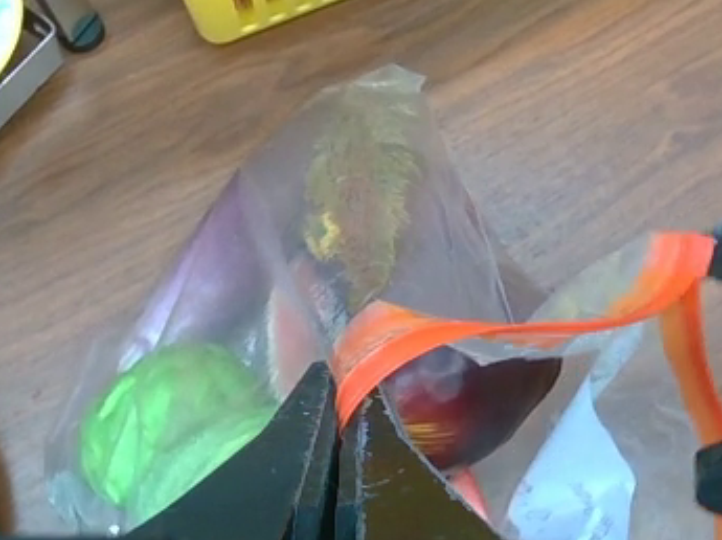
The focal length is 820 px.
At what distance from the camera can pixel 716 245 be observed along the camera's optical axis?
18.6 centimetres

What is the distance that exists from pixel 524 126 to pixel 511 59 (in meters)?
0.038

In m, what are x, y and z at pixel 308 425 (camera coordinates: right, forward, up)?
(-0.007, 0.110, -0.021)

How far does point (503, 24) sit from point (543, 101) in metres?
0.048

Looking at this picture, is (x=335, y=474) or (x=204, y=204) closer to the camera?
(x=335, y=474)

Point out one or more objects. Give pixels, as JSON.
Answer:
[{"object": "purple eggplant", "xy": [212, 281]}, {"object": "zipper", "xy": [442, 323]}]

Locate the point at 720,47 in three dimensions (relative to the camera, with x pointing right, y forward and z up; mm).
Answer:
(196, 432, 121)

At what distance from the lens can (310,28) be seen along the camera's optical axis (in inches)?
16.55

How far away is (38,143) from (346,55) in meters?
0.158

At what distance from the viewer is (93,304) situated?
0.384 metres

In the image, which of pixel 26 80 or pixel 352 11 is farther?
pixel 352 11

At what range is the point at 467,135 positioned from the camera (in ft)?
1.353

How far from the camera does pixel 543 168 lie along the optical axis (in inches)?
16.20

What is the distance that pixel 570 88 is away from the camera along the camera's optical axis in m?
0.422

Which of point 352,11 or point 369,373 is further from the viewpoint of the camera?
point 352,11

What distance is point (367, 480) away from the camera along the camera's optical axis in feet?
0.304

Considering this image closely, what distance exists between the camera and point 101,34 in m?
0.409

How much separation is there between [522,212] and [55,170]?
229 millimetres
